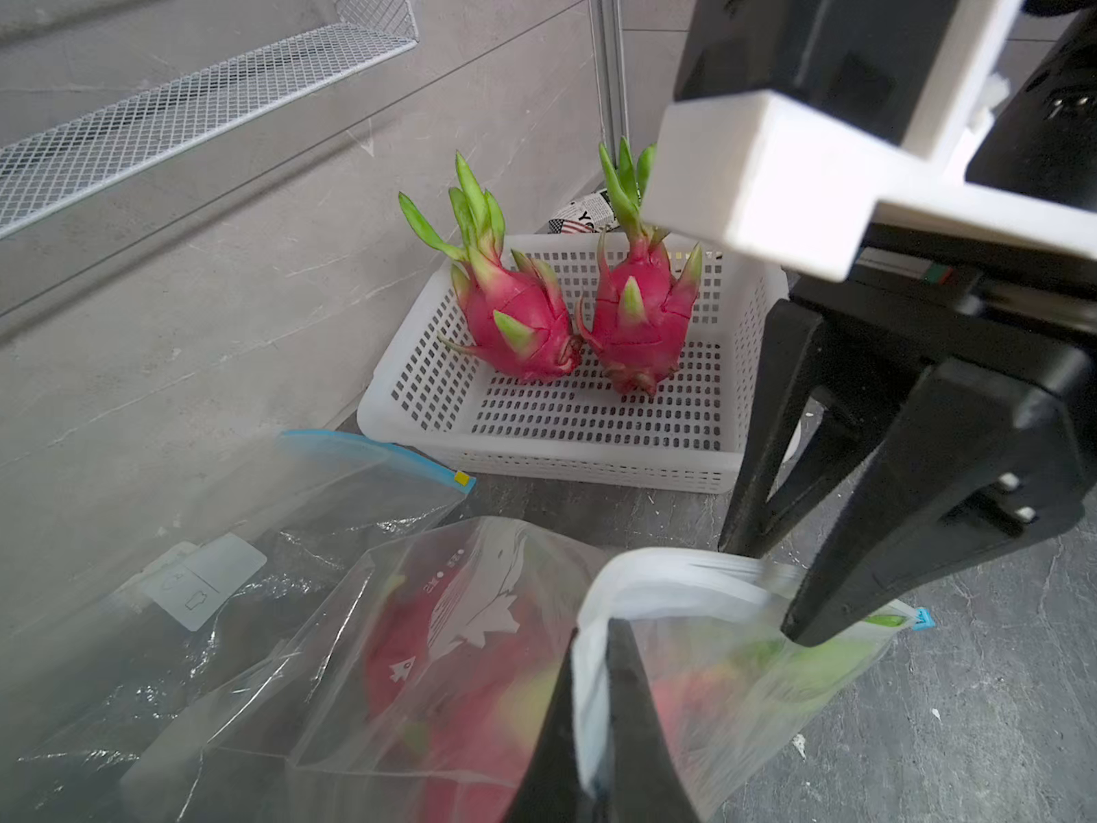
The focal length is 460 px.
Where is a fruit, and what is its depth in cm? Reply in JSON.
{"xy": [513, 304], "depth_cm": 44.1}
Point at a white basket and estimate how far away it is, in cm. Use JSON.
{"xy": [686, 424], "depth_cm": 45.4}
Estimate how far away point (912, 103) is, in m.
0.073
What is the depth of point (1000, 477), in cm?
9.9
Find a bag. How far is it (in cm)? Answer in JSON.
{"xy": [55, 710], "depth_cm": 28.1}
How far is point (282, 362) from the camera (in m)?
0.487
